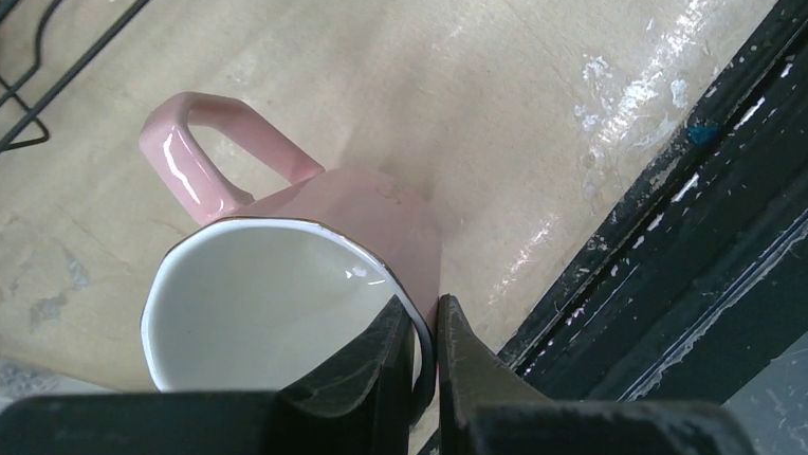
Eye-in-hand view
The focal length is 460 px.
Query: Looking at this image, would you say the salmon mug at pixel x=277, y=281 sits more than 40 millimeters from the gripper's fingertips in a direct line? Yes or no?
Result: yes
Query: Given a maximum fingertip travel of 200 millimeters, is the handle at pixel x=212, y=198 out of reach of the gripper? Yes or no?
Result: no
